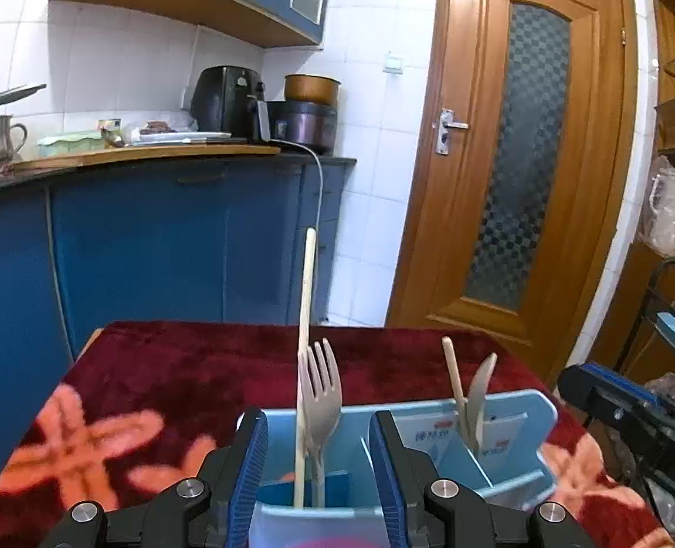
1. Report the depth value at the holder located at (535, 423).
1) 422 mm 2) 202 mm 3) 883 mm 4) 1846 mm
2
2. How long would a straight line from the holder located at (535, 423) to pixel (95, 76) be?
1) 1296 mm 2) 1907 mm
1
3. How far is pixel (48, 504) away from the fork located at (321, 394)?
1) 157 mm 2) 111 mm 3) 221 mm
3
